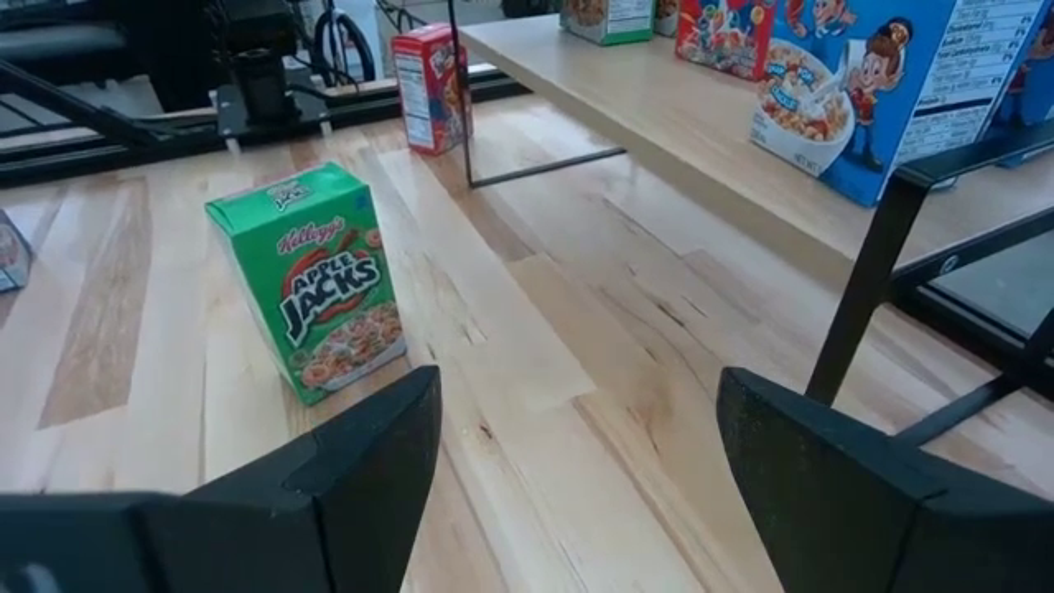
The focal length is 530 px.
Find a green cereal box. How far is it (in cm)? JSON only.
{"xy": [298, 224], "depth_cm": 26.2}
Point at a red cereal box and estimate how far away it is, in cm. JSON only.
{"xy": [422, 48], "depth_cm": 53.0}
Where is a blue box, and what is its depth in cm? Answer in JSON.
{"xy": [886, 71], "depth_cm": 17.3}
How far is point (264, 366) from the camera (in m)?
0.347
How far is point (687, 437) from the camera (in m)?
0.295
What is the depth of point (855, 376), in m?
0.329
